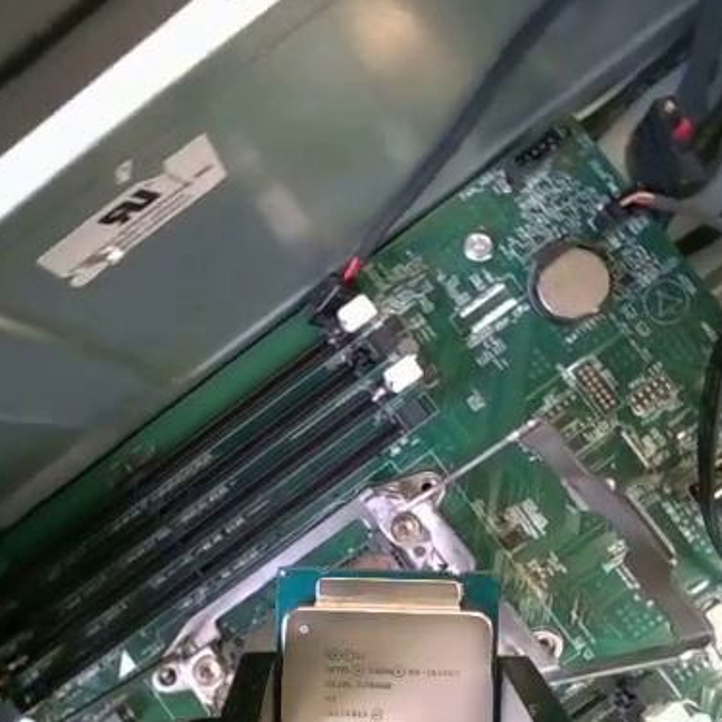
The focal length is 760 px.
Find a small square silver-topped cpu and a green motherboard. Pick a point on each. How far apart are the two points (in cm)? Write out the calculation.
Small square silver-topped cpu: at (387, 690), depth ~ 13.8 cm
Green motherboard: at (147, 561), depth ~ 22.2 cm
Gap across the image ~ 6.5 cm
Depth gap = 22.2 - 13.8 = 8.4 cm
Distance = sqrt(gap across the image**2 + depth gap**2) = sqrt(6.5**2 + 8.4**2) = 10.6 cm
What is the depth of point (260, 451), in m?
0.22
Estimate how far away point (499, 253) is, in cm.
21.9
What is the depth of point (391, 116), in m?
0.14
